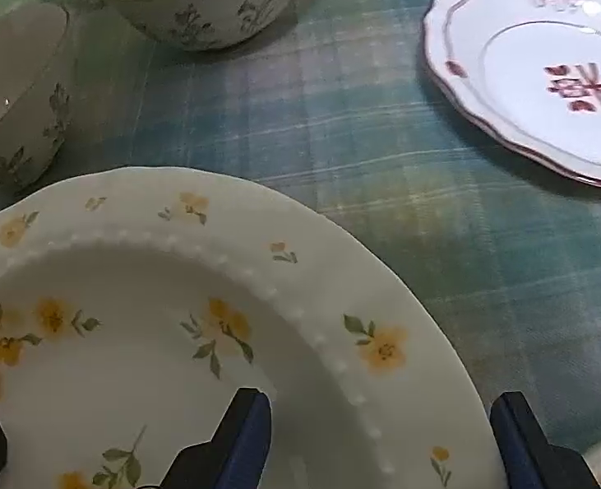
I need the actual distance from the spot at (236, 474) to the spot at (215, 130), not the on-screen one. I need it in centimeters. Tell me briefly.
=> The spot at (236, 474) and the spot at (215, 130) sit about 19.7 centimeters from each other.
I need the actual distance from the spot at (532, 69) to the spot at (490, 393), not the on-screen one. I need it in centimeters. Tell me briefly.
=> The spot at (532, 69) and the spot at (490, 393) sit about 17.4 centimeters from each other.
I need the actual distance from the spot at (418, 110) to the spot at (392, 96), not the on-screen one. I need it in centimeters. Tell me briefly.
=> The spot at (418, 110) and the spot at (392, 96) sit about 1.7 centimeters from each other.
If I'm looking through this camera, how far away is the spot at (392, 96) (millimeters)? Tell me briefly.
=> Looking through the camera, the spot at (392, 96) is about 247 millimeters away.
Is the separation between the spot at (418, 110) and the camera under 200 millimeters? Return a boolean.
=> false
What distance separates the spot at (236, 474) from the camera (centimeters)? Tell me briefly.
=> The depth of the spot at (236, 474) is 8.8 centimeters.
